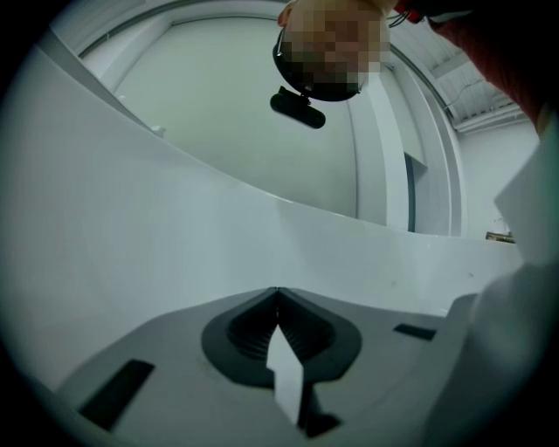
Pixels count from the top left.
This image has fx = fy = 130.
[INFO] pixel (351, 151) behind pixel (264, 162) (depth): 11 centimetres.
[INFO] distance from pixel (264, 162) to pixel (396, 202): 59 centimetres.
[INFO] pixel (391, 168) camera depth: 46 centimetres.
